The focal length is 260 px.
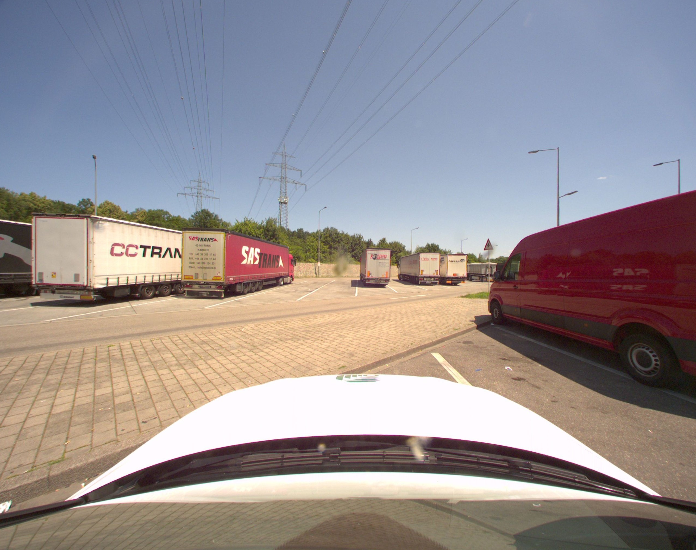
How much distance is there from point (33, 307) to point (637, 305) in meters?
19.5

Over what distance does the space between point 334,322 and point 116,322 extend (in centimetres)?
728

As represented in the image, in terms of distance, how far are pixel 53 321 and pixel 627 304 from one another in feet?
49.4

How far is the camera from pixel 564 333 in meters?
5.02

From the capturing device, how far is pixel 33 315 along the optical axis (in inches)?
402

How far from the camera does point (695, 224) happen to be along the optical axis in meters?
3.01

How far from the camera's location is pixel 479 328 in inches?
288

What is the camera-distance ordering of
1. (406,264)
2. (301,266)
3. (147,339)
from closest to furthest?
(147,339) → (406,264) → (301,266)

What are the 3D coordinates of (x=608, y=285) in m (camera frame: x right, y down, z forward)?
(4.10, 0.17, 4.05)

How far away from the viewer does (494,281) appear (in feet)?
25.7

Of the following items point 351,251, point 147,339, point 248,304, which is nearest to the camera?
point 147,339

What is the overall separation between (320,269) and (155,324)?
4135 centimetres

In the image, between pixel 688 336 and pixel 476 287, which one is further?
pixel 476 287

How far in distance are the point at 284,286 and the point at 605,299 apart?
2368 centimetres

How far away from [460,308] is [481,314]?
1.62 meters

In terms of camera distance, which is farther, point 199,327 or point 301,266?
point 301,266

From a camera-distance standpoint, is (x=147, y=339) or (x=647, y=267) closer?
(x=647, y=267)

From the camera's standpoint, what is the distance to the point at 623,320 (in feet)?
12.4

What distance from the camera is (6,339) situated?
6.49 metres

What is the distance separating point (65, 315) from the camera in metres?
10.4

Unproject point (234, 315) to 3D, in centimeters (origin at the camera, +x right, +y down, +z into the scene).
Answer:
(-423, 147, 989)

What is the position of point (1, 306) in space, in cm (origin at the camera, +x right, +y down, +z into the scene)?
(-1514, 138, 1186)

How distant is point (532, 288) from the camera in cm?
604
